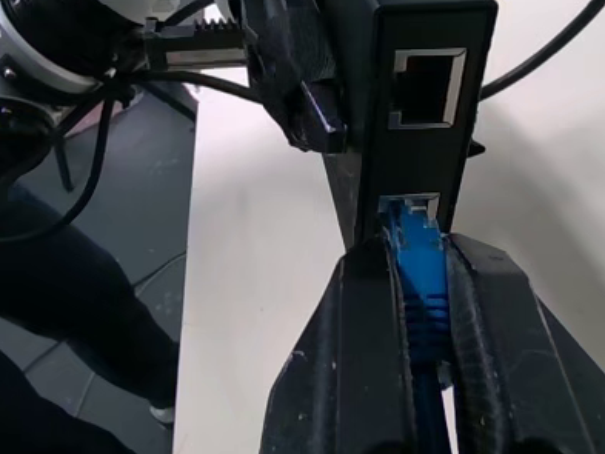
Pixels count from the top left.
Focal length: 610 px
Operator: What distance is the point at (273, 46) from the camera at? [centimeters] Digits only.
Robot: 12.4
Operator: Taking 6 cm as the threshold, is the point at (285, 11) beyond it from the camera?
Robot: yes
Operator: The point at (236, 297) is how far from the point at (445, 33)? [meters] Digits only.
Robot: 0.228
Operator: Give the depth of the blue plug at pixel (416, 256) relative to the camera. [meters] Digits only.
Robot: 0.088
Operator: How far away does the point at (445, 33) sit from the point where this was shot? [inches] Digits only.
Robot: 3.7
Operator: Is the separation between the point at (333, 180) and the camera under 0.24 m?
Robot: yes
